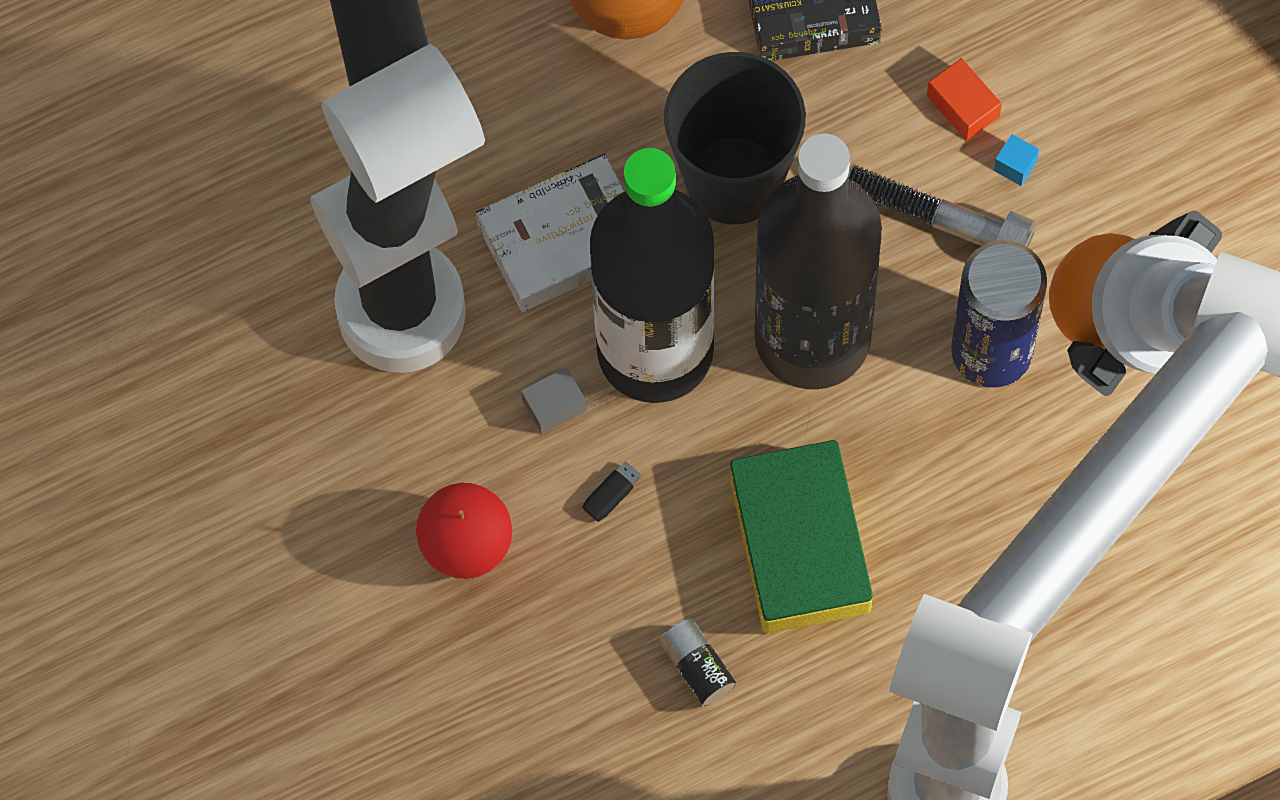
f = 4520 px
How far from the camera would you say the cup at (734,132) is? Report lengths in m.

approx. 3.0 metres

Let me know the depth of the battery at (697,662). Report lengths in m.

approx. 2.8 metres

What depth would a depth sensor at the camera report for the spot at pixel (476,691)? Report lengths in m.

approx. 2.9 metres

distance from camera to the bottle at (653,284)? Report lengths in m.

approx. 2.7 metres

